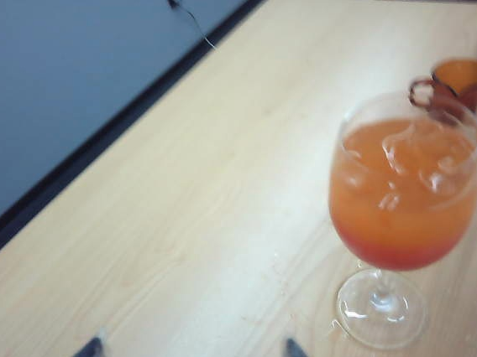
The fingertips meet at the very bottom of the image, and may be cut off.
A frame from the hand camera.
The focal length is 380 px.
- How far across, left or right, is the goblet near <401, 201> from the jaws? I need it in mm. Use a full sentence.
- To be in line with the goblet near <401, 201>, the fingertips should slide 91 mm to the right.
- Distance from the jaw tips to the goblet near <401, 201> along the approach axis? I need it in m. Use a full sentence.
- For the fingertips to be even with the goblet near <401, 201>, the arm must advance 0.095 m.
